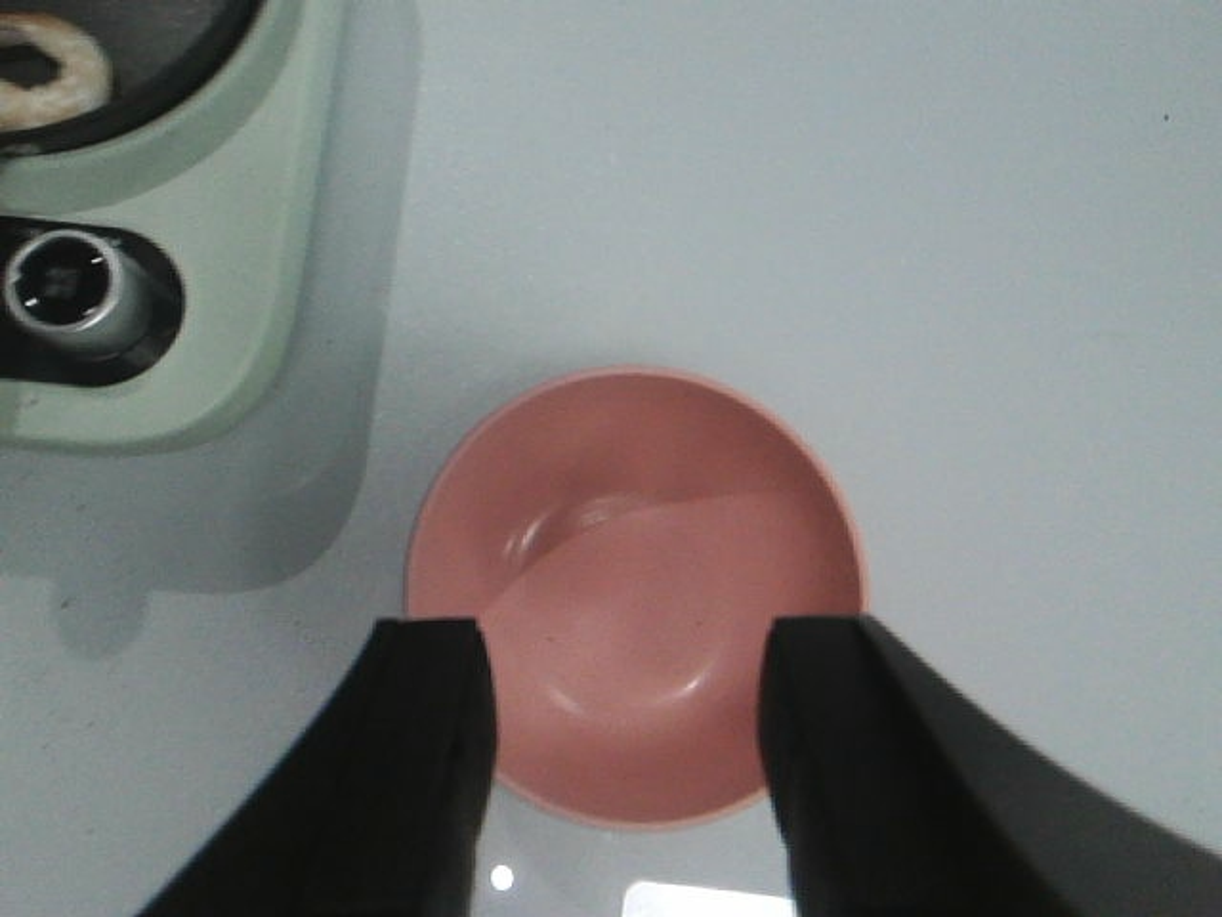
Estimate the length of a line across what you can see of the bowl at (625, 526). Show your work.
Real size ≈ 13.9 cm
Edges: (514, 790), (732, 391)
Size in the image = √((732 − 514)² + (790 − 391)²) = 455 px
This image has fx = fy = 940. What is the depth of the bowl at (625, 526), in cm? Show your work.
Distance = focal length × real size / size in the image = 940 × 13.9 / 455 = 28.7 cm
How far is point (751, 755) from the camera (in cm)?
26.8
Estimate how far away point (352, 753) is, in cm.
8.5
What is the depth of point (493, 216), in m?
0.362
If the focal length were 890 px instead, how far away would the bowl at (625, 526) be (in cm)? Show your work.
Distance = focal length × real size / size in the image = 890 × 13.9 / 455 = 27.2 cm
